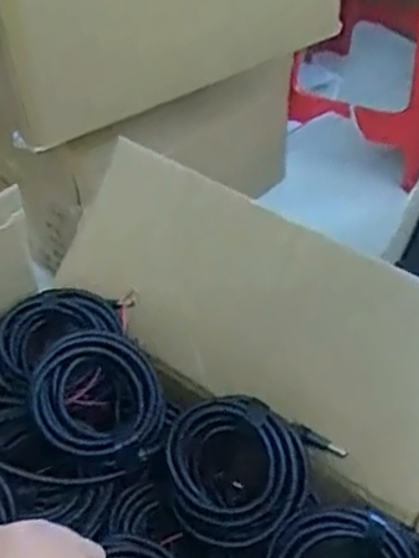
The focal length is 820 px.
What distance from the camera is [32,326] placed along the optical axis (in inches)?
30.73

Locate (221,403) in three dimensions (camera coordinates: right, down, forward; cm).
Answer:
(1.0, 10.4, 68.9)

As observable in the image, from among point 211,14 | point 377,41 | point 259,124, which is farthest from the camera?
point 377,41

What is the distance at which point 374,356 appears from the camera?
67.3cm

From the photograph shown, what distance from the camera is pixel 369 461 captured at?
68.1 cm

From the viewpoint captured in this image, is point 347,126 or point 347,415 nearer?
point 347,415

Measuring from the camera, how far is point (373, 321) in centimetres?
66.8

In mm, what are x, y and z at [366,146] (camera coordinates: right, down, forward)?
(263, -224, 1416)

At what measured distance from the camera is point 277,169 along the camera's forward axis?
150.7 cm

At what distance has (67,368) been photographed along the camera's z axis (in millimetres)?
700

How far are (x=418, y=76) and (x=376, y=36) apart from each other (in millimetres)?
344

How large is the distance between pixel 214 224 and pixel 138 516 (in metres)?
0.265

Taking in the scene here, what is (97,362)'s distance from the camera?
717 mm

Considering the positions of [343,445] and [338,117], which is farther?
[338,117]

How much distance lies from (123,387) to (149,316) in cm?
7.7

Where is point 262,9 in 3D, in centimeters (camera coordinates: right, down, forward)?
(6.9, -35.3, 109.1)

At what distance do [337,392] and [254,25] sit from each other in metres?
0.598

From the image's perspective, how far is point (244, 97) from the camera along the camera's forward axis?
1.292 m

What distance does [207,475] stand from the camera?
76.0cm

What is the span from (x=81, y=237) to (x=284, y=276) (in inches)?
8.95

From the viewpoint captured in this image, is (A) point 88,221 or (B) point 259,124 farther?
(B) point 259,124

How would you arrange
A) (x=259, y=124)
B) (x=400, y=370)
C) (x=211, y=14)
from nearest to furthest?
(x=400, y=370)
(x=211, y=14)
(x=259, y=124)

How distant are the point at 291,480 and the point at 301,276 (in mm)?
168
